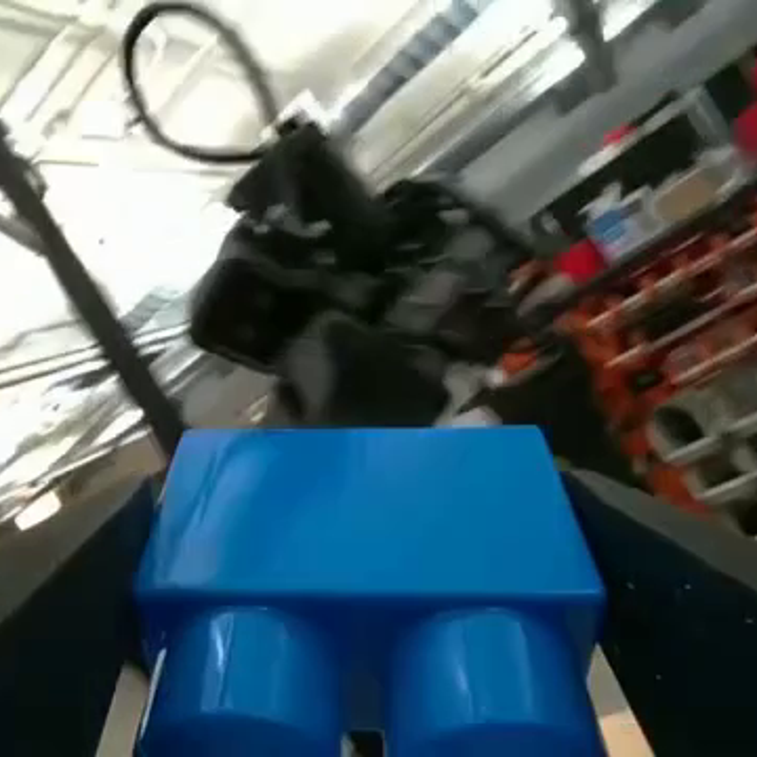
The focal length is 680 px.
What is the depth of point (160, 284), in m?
4.70
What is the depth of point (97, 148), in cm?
332.0
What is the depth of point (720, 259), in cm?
186.6
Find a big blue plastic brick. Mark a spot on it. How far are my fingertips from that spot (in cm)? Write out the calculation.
Where the fingertips would meet: at (352, 497), depth ~ 10.9 cm
Big blue plastic brick: at (371, 587), depth ~ 8.8 cm
Ahead = object depth - fingertip depth = 8.8 - 10.9 = -2.1 cm
Right of the fingertips ~ 0.0 cm
Down from the fingertips ~ 0.8 cm
Total distance = sqrt(ahead**2 + right**2 + down**2) = sqrt((-2.1)**2 + 0.0**2 + 0.8**2) = 2.2 cm
